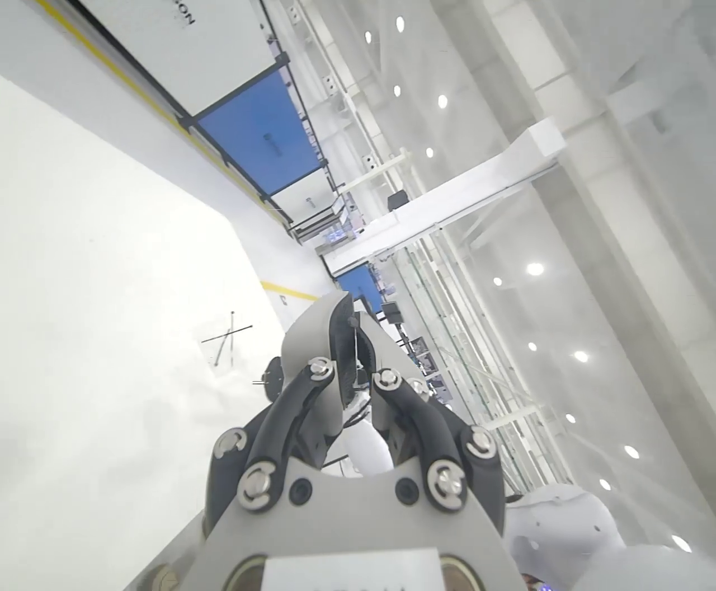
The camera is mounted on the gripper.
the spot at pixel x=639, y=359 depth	2.5 m
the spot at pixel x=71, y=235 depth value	0.3 m
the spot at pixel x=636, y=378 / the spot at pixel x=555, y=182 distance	2.2 m
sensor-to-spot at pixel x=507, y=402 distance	4.3 m
